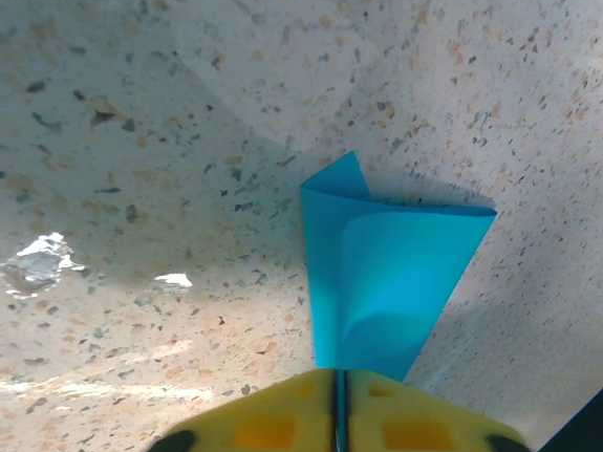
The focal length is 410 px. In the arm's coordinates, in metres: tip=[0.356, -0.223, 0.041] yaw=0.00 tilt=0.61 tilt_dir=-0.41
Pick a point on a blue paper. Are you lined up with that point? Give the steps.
Blue paper: at (388, 264)
Where the gripper would land if lowered vertically: (282, 302)
Error right in the picture ≈ 0.031 m
Error up in the picture ≈ 0.002 m
Picture right, in the arm's axes = (cos(yaw), sin(yaw)) = (cos(0.00), sin(0.00)) = (1.000, 0.000)
Picture up, in the arm's axes = (-sin(yaw), cos(yaw)) = (0.000, 1.000)
Move = error right × picture right + error up × picture up = 0.031 × (1.000, 0.000) + 0.002 × (0.000, 1.000) = (0.031, 0.002) m
Goal = tip + move = (0.356, -0.223) + (0.031, 0.002) = (0.387, -0.221) m
Length of the move = √(0.031² + 0.002²) = 0.031 m
Lined up (within 0.02 m)? 0.031 ≥ 0.02, so no
